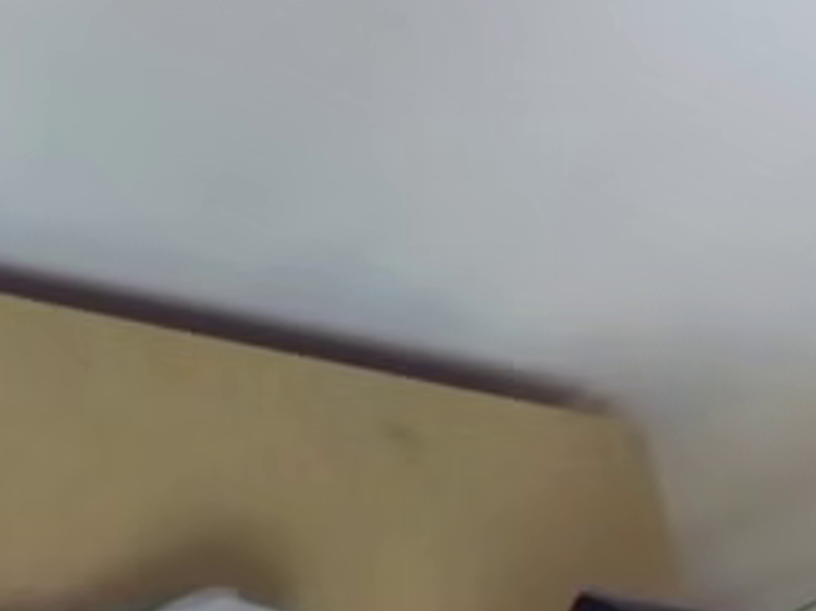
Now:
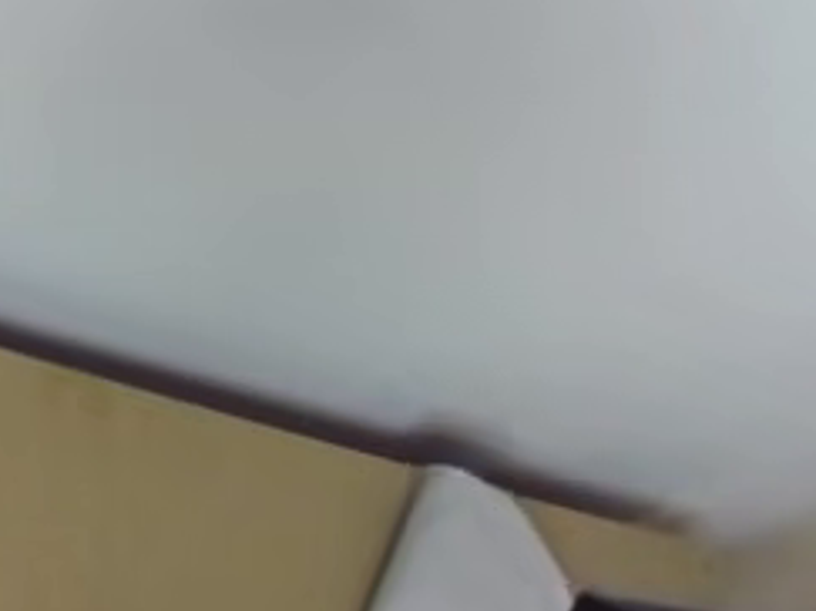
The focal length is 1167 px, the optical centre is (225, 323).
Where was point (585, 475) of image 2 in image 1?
[499, 358]
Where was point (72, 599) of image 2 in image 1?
out of view
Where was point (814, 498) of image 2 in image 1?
[744, 373]
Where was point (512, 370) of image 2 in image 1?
[402, 251]
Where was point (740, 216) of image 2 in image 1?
[625, 66]
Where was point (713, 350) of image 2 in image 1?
[615, 217]
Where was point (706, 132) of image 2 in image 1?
out of view
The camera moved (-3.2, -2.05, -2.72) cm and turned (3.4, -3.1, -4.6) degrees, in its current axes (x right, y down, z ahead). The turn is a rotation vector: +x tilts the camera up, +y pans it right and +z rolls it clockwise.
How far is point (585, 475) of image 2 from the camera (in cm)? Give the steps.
Match in image 1: (499, 358)
Lens distortion: too large to triangulate
Estimated depth ≈ 84.9 cm
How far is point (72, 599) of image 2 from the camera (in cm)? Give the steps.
Match in image 1: out of view, so can't triangulate
Estimated depth ≈ 51.6 cm
